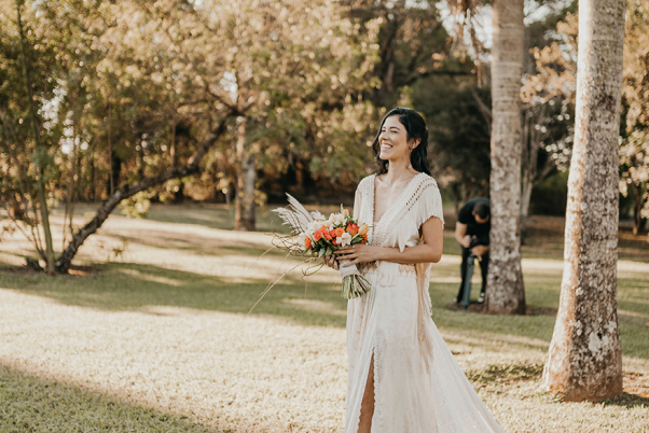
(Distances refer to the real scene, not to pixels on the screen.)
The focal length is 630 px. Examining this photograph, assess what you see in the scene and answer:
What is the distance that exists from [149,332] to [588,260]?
564 cm

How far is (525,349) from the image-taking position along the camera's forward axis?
7835mm

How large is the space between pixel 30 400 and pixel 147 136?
1018cm

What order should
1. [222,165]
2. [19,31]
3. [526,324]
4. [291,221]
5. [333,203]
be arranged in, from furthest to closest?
[333,203], [222,165], [19,31], [526,324], [291,221]

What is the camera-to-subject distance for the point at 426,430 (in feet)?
12.2

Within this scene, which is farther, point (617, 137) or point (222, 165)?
point (222, 165)

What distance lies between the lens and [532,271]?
16441 mm

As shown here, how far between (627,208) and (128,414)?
134 feet

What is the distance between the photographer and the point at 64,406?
5.61 metres

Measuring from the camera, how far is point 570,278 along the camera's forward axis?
5936mm

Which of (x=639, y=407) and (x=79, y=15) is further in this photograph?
(x=79, y=15)

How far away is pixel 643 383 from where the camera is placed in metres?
6.45

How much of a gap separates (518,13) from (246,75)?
5564mm

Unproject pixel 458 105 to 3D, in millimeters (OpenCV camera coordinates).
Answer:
(6112, -5062, 28567)

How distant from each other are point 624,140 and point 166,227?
60.8 ft

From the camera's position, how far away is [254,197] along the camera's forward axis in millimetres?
21563

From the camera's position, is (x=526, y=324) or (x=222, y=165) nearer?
(x=526, y=324)

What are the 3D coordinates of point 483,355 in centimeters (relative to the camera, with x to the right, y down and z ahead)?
(191, 167, 750)

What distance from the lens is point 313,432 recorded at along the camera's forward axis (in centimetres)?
508

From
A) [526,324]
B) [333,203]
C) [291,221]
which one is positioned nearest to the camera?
[291,221]

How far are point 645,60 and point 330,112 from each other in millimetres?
9150

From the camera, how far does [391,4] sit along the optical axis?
980 inches

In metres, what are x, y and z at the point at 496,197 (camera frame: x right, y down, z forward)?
(2.69, -0.29, 9.79)
